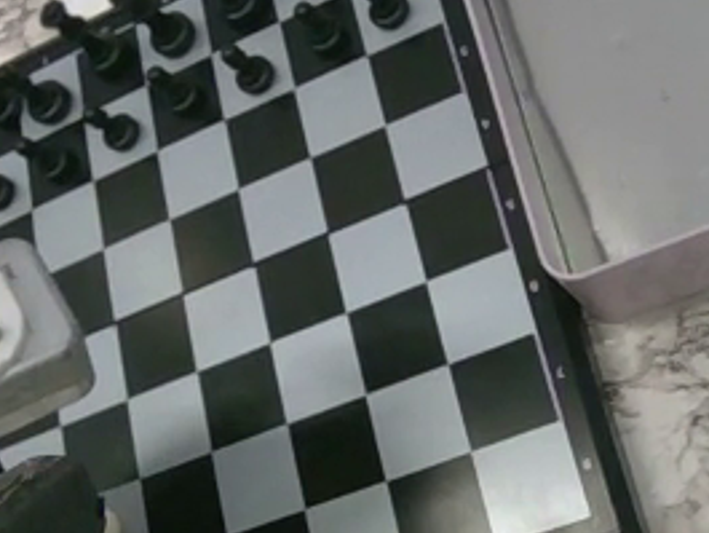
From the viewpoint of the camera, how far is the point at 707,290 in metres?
0.373

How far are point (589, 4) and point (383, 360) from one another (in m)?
0.151

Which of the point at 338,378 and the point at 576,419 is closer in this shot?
the point at 576,419

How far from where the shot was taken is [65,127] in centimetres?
50.1

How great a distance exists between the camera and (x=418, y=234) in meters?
0.412

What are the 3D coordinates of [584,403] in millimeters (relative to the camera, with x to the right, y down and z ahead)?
(74, 44, 367)

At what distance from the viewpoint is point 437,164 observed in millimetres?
418

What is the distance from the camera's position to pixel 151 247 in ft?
1.515

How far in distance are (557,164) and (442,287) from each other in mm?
61

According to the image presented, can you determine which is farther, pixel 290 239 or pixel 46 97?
pixel 46 97

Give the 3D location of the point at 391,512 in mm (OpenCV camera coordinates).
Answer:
(13, 82, 384)

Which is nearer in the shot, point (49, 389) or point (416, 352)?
point (49, 389)

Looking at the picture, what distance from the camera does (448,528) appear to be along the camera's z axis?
374 millimetres

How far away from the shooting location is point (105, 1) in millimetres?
538

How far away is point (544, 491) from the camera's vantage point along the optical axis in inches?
14.33

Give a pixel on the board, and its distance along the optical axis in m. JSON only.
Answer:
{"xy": [389, 303], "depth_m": 0.408}

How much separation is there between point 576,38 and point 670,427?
148 mm

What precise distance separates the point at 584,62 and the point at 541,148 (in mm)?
35
